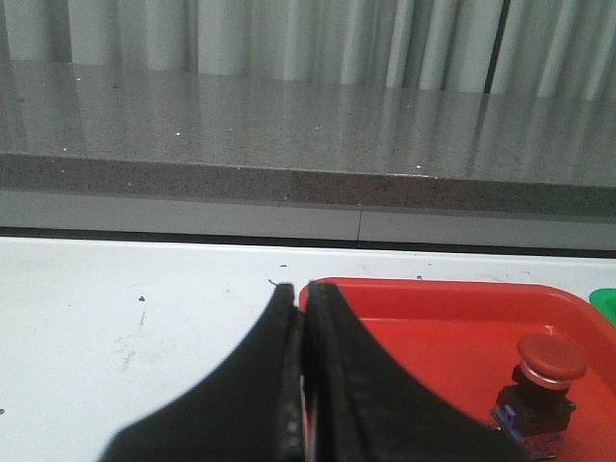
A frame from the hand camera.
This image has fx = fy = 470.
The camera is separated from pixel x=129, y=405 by 32.0 cm.
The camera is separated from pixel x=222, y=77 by 105.5 cm.
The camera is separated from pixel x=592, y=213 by 54.9 cm.
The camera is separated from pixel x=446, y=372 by 37.0 cm.
